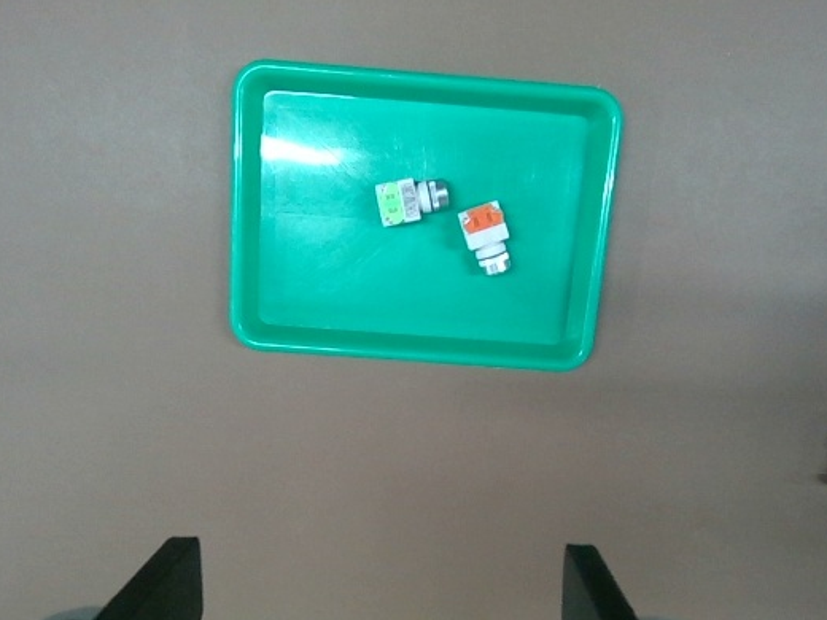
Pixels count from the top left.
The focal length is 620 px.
**Question:** How far above or below the gripper's pointing line does the green tray @ (326,280) sit in the in-hand camera?
A) down 0.088 m
B) up 0.088 m
**Answer:** B

**Question:** Relative to my gripper, is the green tray @ (326,280) on the left or the right?
A) right
B) left
**Answer:** B

